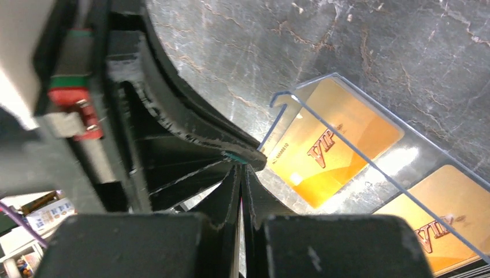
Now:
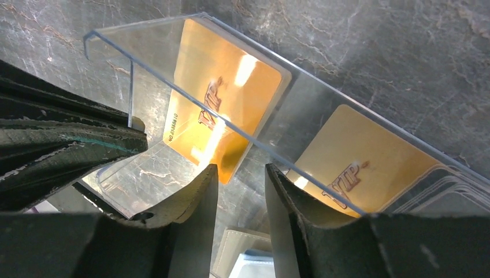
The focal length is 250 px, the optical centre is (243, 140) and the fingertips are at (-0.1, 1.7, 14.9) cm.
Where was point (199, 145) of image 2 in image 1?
[300, 172]
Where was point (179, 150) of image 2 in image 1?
[278, 173]
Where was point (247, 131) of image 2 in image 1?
[351, 170]
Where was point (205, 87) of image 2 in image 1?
[323, 129]
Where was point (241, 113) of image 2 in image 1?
[351, 155]
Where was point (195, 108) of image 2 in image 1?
[307, 143]
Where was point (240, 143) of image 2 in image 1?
[340, 178]
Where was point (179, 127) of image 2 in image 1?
[286, 154]
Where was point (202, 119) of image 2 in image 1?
[311, 152]
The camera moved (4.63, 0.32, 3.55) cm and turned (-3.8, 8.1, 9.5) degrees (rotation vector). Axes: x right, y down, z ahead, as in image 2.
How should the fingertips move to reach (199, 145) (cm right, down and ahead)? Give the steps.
Same point in image 1: (300, 172)
Lens distortion: small
With the camera's turn undone = (300, 172) rotated by (3.8, -8.1, -9.5) degrees = (267, 148)
Disparity in x = 267 - 199 = 68 px
Pixels from centre = 267 - 243 = 24 px
Depth = (focal length * move right - pixels from centre * move ahead) / disparity = (250 * 4.63 - 24 * 3.55) / 68 = (1157.5 - 85.2) / 68 = 1072.3 / 68 = 15.8 cm
Right of the camera = (x - centre x) * depth / focal length = (199 - 243) * 15.8 / 250 = -2.8 cm
Down from the camera = (y - centre y) * depth / focal length = (145 - 140) * 15.8 / 250 = 0.3 cm
Offset = (right, down, depth) - fingertips = (-2.8, 0.3, 15.8) - (-0.1, 1.7, 14.9) = (-2.7, -1.4, 0.9) cm
Would closing now pinch that exact spot? no
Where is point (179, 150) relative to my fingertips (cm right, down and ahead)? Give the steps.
Same point in image 1: (278, 173)
Lens distortion: small
With the camera's turn undone = (278, 173) rotated by (3.8, -8.1, -9.5) degrees = (246, 153)
Disparity in x = 246 - 179 = 67 px
Pixels from centre = 246 - 243 = 3 px
Depth = (focal length * move right - pixels from centre * move ahead) / disparity = (250 * 4.63 - 3 * 3.55) / 67 = (1157.5 - 10.65) / 67 = 1146.85 / 67 = 17.1 cm
Right of the camera = (x - centre x) * depth / focal length = (179 - 243) * 17.1 / 250 = -4.4 cm
Down from the camera = (y - centre y) * depth / focal length = (150 - 140) * 17.1 / 250 = 0.7 cm
Offset = (right, down, depth) - fingertips = (-4.4, 0.7, 17.1) - (-0.1, 1.7, 14.9) = (-4.3, -1.0, 2.2) cm
Would closing now pinch that exact spot? no
